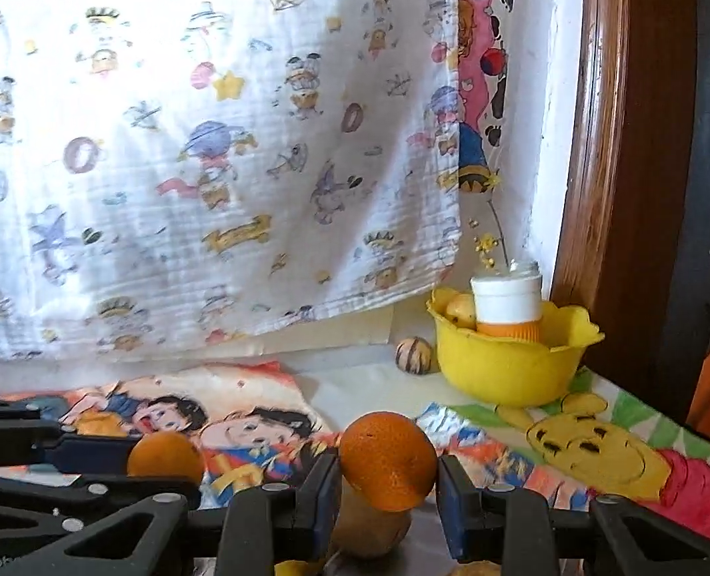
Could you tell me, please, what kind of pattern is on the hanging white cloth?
Small pastel cartoon figures
I wonder if the spot at (344, 114) is further away from the camera than the orange at (167, 455).
yes
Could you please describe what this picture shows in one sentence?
A black gripper holds an orange above a surface covered with colorful cartoon prints, with a yellow bowl holding a white container and a hanging patterned cloth behind it.
distance camera the printed cloth at (150, 122)
0.412m
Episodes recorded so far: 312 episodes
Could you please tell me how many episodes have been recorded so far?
312 episodes
Compared to the spot at (163, 379), how much farther from the lens is the spot at (675, 199)?
0.140m
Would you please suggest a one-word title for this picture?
Grasp
